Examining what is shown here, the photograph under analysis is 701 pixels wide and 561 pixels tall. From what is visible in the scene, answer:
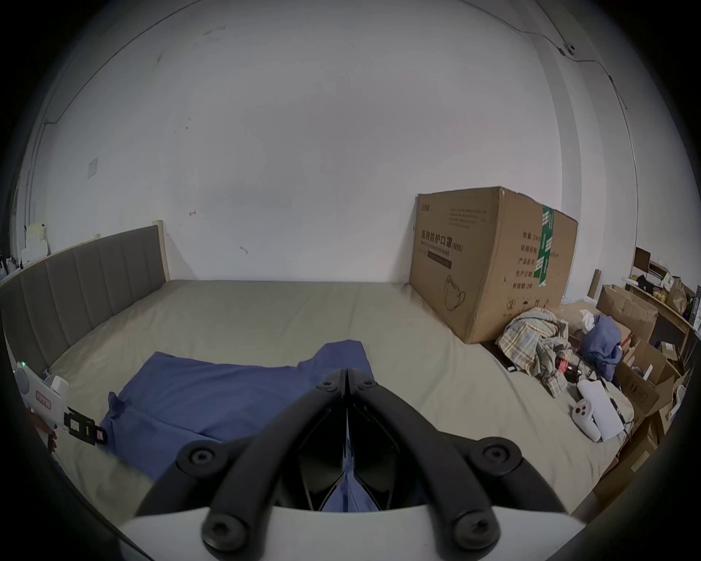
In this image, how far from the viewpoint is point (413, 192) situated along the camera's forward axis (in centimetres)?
101.2

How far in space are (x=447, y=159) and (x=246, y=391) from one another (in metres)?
1.33

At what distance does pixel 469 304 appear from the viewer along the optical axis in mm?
605

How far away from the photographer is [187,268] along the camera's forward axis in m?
1.02

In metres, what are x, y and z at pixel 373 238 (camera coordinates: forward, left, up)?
(1.080, -0.120, 0.227)

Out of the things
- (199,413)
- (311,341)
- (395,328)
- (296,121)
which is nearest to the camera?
(199,413)

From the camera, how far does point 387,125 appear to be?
88.1 centimetres

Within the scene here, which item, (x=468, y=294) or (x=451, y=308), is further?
(x=451, y=308)

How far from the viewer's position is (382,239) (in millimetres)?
1086

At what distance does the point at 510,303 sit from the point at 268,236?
3.659 ft

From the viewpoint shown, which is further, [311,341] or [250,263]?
[250,263]

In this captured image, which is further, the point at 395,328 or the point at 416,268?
the point at 416,268

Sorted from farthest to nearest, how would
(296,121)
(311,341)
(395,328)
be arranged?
(296,121), (395,328), (311,341)

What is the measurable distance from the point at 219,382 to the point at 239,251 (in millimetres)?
819

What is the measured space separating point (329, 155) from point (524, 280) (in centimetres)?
100.7

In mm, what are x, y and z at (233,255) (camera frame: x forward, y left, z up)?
(1034, 654, 141)

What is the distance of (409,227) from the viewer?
42.37 inches

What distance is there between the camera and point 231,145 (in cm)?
83.6

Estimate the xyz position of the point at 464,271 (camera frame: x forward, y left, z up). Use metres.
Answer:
(0.639, -0.388, 0.032)

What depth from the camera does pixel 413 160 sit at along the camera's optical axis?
954 millimetres

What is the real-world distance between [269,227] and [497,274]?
1021 millimetres

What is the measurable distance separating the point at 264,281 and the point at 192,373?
2.321ft

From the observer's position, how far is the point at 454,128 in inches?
34.91
